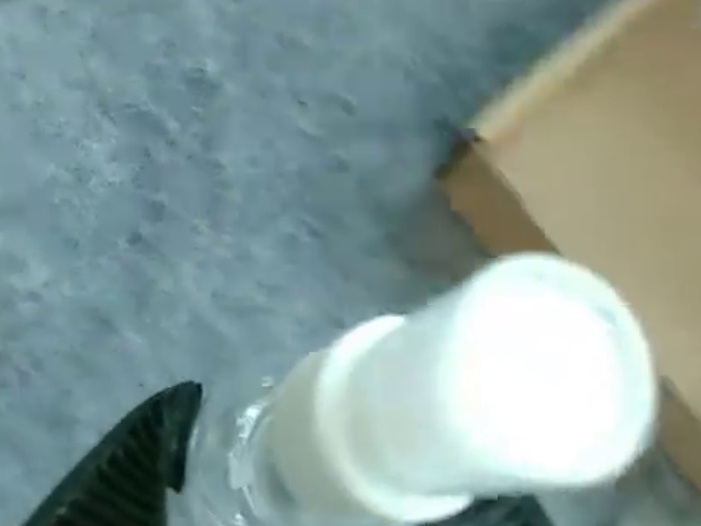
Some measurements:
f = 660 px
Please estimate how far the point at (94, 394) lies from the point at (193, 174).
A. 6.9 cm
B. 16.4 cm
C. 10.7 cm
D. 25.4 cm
A. 6.9 cm
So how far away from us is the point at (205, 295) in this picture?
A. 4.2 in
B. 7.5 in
B. 7.5 in
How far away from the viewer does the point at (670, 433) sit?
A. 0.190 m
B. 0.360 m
A. 0.190 m
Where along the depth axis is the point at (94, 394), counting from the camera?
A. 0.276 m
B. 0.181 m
B. 0.181 m
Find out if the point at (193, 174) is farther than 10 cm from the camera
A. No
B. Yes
B. Yes
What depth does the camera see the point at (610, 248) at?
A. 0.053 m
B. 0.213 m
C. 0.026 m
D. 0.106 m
B. 0.213 m
